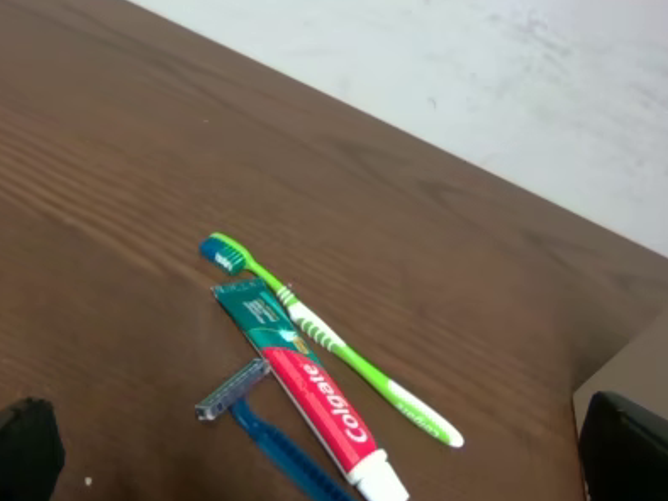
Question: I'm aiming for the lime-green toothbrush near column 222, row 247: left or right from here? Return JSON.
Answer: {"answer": "left"}

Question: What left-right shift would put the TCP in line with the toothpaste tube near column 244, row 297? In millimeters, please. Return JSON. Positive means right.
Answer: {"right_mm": -35}

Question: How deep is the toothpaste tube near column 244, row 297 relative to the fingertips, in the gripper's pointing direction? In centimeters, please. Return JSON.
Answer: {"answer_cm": 18.9}

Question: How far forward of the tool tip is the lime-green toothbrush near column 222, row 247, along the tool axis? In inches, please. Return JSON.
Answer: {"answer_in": 8.9}

